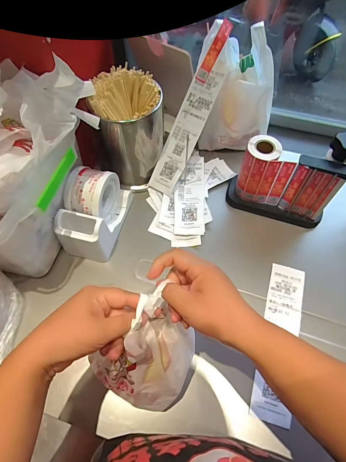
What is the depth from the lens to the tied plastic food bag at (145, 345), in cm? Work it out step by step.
Edge pixels: (168, 279), (91, 370)
True size parallel to the image plane ≈ 13.9 cm
Size in pixels = √((168 − 91)² + (370 − 279)²) = 119 px
Focal length ≈ 280 px
Depth = focal length × true size / size in pixels = 280 × 13.9 / 119 = 32.7 cm
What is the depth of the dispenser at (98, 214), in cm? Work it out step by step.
Edge pixels: (107, 171), (81, 257)
True size parallel to the image plane ≈ 15.8 cm
Size in pixels = √((107 − 81)² + (257 − 171)²) = 90 px
Depth = focal length × true size / size in pixels = 280 × 15.8 / 90 = 49.2 cm
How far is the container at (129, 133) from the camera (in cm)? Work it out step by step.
Edge pixels: (102, 72), (145, 186)
True size parallel to the image plane ≈ 22.7 cm
Size in pixels = √((145 − 102)² + (186 − 72)²) = 122 px
Depth = focal length × true size / size in pixels = 280 × 22.7 / 122 = 52.1 cm
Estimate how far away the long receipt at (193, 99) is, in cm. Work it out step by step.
Edge pixels: (231, 23), (158, 191)
True size parallel to the image plane ≈ 34.1 cm
Size in pixels = √((231 − 158)² + (191 − 23)²) = 183 px
Depth = focal length × true size / size in pixels = 280 × 34.1 / 183 = 52.2 cm
